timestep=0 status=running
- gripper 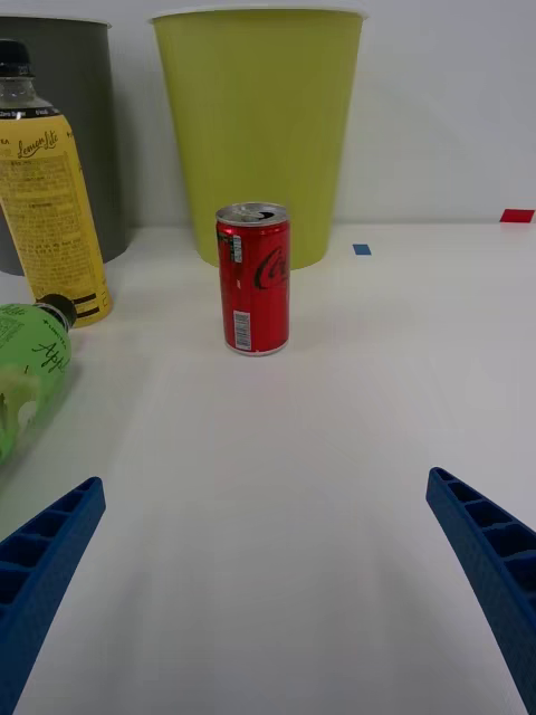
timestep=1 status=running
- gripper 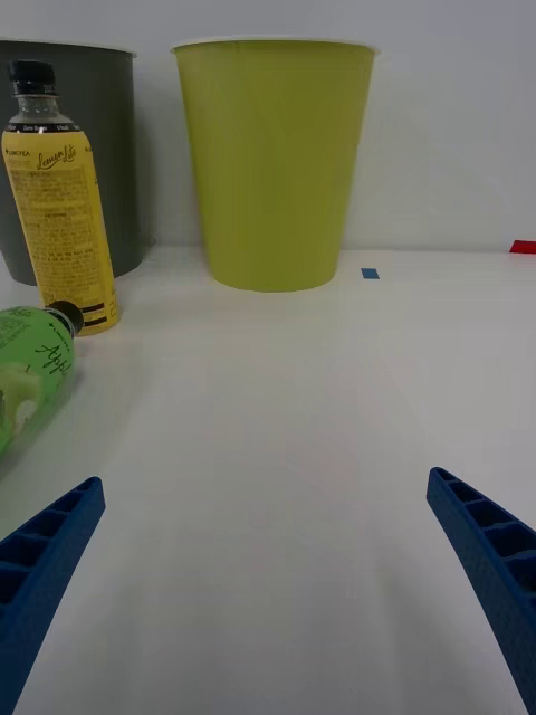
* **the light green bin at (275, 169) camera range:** 412mm
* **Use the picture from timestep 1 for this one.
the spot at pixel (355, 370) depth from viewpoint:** 347mm
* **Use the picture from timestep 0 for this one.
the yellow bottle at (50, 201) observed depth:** 326mm
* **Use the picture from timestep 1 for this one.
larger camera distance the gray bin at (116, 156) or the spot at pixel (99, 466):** The gray bin at (116, 156)
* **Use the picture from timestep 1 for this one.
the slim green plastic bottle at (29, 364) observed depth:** 260mm
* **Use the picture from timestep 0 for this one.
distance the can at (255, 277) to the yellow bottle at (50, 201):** 168mm
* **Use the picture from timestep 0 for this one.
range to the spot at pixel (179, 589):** 193mm
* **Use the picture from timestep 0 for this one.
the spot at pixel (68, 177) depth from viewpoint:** 327mm
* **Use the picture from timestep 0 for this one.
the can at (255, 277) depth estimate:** 301mm
